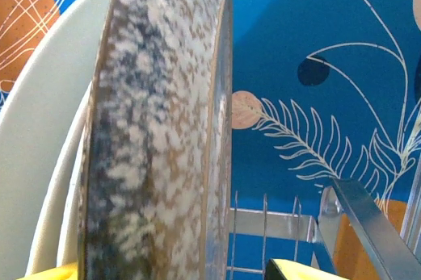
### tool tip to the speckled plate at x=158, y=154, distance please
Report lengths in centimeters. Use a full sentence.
The separation between the fingertips and the speckled plate at x=158, y=154 measures 3.9 cm.

